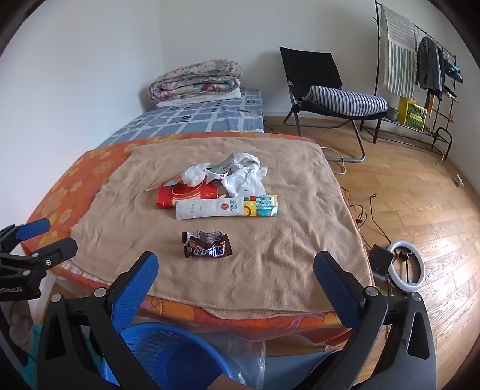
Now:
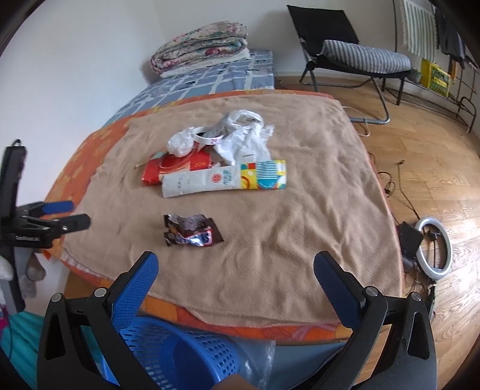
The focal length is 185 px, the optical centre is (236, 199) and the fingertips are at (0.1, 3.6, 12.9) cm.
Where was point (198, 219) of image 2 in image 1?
[216, 235]
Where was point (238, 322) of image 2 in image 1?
[247, 315]
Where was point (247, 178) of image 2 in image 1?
[249, 207]
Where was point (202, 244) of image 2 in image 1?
[216, 255]
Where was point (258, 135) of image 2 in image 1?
[255, 174]
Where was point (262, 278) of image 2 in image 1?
[264, 280]
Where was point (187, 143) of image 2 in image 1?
[200, 176]
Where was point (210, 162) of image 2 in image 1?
[217, 193]
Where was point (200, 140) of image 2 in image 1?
[210, 175]
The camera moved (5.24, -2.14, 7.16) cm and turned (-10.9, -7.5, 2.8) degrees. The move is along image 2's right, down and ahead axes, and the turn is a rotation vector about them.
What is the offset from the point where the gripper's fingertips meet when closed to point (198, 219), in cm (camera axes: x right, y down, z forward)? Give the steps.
Same point in image 1: (216, 235)
Lens distortion: small
With the camera's turn undone = (216, 235) rotated by (10.9, 7.5, -2.8) degrees = (241, 200)
Disparity in x = 241 - 198 = 43 px
Pixels from centre = 241 - 236 = 5 px
Depth = (focal length · move right - pixels from centre · move ahead) / disparity = (185 · 5.24 - 5 · 7.16) / 43 = (969.4 - 35.8) / 43 = 933.6 / 43 = 21.7 cm
Right of the camera = (x - centre x) · depth / focal length = (198 - 236) · 21.7 / 185 = -4.5 cm
Down from the camera = (y - centre y) · depth / focal length = (219 - 199) · 21.7 / 185 = 2.3 cm
Offset = (right, down, depth) - fingertips = (-4.5, 2.3, 21.7) - (0.1, 3.6, 12.9) = (-4.6, -1.3, 8.8) cm
Between the fingers? no
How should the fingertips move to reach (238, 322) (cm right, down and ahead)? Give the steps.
Same point in image 1: (247, 315)
Lens distortion: noticeable, but triangulation still works here
With the camera's turn undone = (247, 315) rotated by (10.9, 7.5, -2.8) degrees = (274, 271)
Disparity in y = 271 - 322 = -51 px
Pixels from centre = 271 - 199 = 72 px
Depth = (focal length · move down - pixels from centre · move ahead) / disparity = (185 · (-2.14) - 72 · 7.16) / (-51) = (-395.9 - 515.52) / (-51) = -911.42 / (-51) = 17.9 cm
Right of the camera ≈ 0.3 cm
Down from the camera ≈ 14.1 cm
Offset = (right, down, depth) - fingertips = (0.3, 14.1, 17.9) - (0.1, 3.6, 12.9) = (0.2, 10.5, 5.0) cm
Between the fingers? no
